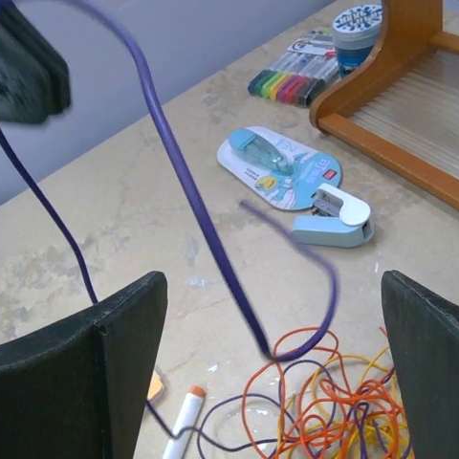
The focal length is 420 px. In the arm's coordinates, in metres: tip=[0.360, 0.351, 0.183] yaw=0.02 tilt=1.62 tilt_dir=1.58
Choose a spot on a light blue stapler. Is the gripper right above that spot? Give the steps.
Light blue stapler: at (338, 227)
Going straight down, the gripper lands at: (350, 420)
Offset right in the picture ≈ 0.011 m (measured parallel to the ground, though from here the point appears left of the landing spot)
Offset up in the picture ≈ 0.144 m
Picture right, in the arm's axes = (cos(yaw), sin(yaw)) = (cos(0.02), sin(0.02)) = (1.000, 0.020)
Picture up, in the arm's axes = (-sin(yaw), cos(yaw)) = (-0.020, 1.000)
Move = offset right × picture right + offset up × picture up = 0.011 × (1.000, 0.020) + 0.144 × (-0.020, 1.000) = (0.008, 0.144) m
New position = tip + move = (0.360, 0.351) + (0.008, 0.144) = (0.368, 0.495) m
Distance to move = √(0.008² + 0.144²) = 0.144 m
Lined up (within 0.02 m)? 0.144 ≥ 0.02, so no
